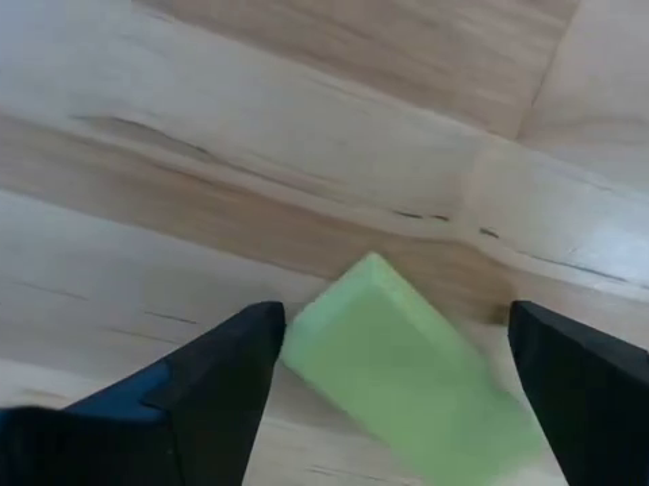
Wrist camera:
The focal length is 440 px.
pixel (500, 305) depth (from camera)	11.0 cm
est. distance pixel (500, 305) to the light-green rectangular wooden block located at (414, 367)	2.7 cm
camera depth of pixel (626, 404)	6.3 cm
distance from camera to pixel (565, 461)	8.0 cm
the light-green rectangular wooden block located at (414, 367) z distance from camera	10.8 cm
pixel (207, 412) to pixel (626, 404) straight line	6.5 cm
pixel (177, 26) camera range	8.5 cm
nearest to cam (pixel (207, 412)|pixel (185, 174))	pixel (207, 412)
